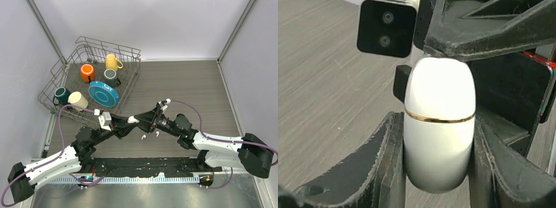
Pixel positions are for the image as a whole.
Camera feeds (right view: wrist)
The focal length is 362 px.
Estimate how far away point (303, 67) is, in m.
0.610
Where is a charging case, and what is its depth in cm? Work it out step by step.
Location: (438, 92)
Edges: (439, 58), (439, 192)
Size in pixels = 192 - 58 = 134 px
Real size ≈ 4.4 cm
Depth = focal length × real size / size in pixels = 362 × 4.4 / 134 = 11.9 cm
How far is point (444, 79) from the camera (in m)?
0.112
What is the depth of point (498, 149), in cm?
10.3
